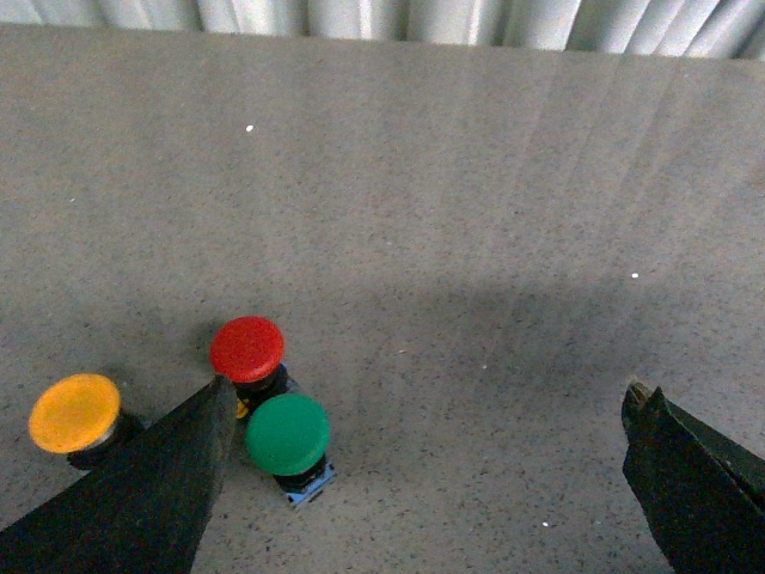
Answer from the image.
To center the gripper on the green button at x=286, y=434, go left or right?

Left.

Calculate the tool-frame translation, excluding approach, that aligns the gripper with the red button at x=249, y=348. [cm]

Left: 7.6 cm / down: 7.5 cm.

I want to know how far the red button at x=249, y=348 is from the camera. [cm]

~24.1 cm.

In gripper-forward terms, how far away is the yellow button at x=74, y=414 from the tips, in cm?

~7.8 cm.

